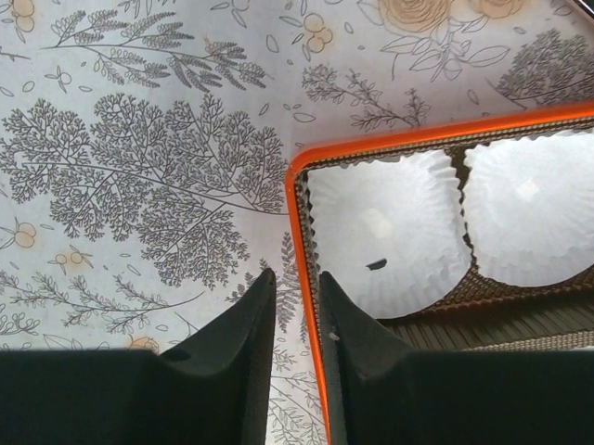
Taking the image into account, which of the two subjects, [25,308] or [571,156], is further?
[25,308]

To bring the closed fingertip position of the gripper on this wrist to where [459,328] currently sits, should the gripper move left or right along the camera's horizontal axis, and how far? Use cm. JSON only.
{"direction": "right", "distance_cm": 8.4}

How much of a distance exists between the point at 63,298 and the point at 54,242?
35 millimetres

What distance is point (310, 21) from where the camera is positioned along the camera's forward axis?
19.5 centimetres

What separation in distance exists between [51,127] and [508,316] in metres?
0.259

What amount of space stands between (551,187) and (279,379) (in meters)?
0.188

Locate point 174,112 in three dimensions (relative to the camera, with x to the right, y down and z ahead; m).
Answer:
(-0.063, -0.057, 0.207)

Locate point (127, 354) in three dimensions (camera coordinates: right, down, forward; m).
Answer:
(-0.014, 0.011, 0.034)

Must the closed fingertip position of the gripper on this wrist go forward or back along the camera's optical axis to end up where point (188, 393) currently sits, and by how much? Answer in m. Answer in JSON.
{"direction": "back", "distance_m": 0.104}

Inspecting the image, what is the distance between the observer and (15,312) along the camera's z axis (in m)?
0.237

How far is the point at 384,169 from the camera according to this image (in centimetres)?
19.9

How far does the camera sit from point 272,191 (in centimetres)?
21.6

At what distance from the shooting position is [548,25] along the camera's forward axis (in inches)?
7.58

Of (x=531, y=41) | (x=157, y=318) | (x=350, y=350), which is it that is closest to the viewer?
(x=350, y=350)

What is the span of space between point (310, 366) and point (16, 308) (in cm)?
17.8

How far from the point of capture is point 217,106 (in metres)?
0.206

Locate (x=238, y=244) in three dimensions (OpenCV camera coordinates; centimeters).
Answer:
(-3.3, 1.2, 22.4)

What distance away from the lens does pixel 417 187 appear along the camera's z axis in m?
0.201

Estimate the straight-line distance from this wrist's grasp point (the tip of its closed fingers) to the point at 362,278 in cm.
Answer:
7.8

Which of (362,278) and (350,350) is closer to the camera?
(350,350)

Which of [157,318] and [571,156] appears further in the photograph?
[157,318]

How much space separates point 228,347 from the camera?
8.0cm

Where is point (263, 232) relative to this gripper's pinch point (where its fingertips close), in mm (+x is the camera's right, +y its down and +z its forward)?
(-19, -15, 73)

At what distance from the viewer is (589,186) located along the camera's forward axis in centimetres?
20.2

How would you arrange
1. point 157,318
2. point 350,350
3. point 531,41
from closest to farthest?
1. point 350,350
2. point 531,41
3. point 157,318

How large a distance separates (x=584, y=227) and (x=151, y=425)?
0.239 metres

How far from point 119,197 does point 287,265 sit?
0.326 ft
